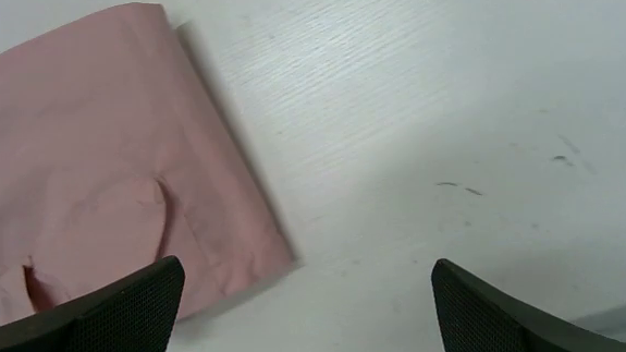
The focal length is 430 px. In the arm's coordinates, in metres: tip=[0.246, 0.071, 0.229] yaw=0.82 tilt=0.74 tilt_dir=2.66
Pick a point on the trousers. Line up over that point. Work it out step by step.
Trousers: pixel (96, 159)
Going straight down, the gripper lands at: (380, 194)
Offset right in the image ~ -0.230 m
Offset up in the image ~ 0.029 m
Image right, in the arm's axes = (cos(yaw), sin(yaw)) = (cos(0.82), sin(0.82)) = (0.682, 0.731)
Image up, in the arm's axes = (-sin(yaw), cos(yaw)) = (-0.731, 0.682)
Move = offset right * image right + offset up * image up = -0.230 * (0.682, 0.731) + 0.029 * (-0.731, 0.682) = (-0.178, -0.148) m
Goal = tip + move = (0.246, 0.071) + (-0.178, -0.148) = (0.068, -0.077) m
Length of the move = sqrt((-0.178)**2 + (-0.148)**2) = 0.231 m
Lined up before moving (within 0.02 m)? 0.231 >= 0.02, so no
